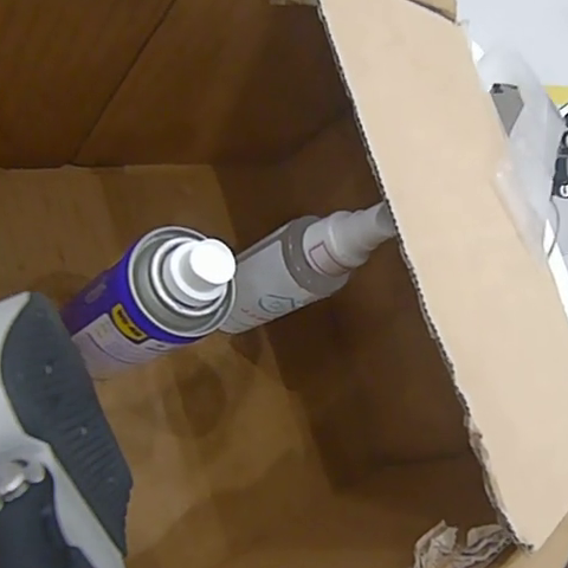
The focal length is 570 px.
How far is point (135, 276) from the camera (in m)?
0.20
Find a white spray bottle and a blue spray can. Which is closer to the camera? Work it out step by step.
White spray bottle: pixel (311, 256), depth: about 24.8 cm
Blue spray can: pixel (169, 290), depth: about 20.0 cm
Depths: 20.0 < 24.8
Closer: blue spray can
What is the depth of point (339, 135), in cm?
34.2
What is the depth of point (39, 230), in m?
0.28
